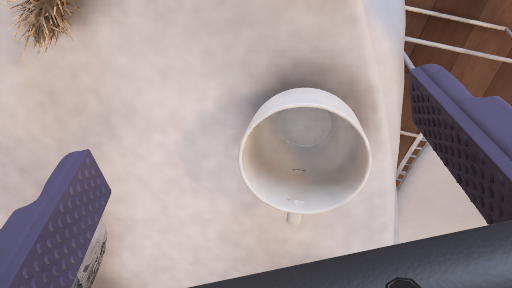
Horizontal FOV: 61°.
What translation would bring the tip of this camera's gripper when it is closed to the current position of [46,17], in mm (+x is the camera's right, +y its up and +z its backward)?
(-126, 74, -115)

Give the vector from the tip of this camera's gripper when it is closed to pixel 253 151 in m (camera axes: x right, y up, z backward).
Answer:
(0.000, -0.009, -0.167)

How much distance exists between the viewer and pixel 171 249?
17.00 inches

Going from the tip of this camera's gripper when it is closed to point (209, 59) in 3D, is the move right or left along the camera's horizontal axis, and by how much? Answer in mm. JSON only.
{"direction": "left", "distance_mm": 32}

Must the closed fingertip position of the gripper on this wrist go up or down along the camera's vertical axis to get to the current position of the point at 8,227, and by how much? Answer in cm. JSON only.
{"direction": "down", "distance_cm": 2.6}

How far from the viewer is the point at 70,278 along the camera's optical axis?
12.4cm

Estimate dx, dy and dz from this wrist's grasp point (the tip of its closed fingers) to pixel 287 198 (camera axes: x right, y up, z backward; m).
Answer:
(0.025, -0.043, -0.166)

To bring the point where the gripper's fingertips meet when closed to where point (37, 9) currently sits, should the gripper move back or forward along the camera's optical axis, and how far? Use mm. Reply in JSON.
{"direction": "forward", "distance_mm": 98}

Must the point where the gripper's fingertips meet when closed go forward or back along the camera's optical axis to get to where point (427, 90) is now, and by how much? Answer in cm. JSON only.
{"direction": "back", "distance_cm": 2.6}

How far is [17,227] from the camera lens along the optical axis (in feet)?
0.390

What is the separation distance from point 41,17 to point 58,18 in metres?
0.028

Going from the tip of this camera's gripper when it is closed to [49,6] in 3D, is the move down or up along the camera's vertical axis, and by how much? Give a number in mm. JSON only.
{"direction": "up", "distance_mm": 77}

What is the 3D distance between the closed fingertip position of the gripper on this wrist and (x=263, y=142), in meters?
0.179

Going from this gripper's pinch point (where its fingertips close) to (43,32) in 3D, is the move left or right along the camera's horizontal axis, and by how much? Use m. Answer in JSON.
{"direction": "left", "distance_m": 0.130}

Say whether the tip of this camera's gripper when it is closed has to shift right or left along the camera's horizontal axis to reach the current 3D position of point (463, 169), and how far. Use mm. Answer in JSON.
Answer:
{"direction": "right", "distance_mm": 55}

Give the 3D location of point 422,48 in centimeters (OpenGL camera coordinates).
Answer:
(53.2, 30.5, -139.6)

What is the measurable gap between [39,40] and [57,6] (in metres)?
0.024

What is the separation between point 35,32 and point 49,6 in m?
0.019

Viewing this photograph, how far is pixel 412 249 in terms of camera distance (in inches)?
2.46

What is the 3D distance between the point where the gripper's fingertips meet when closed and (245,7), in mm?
176
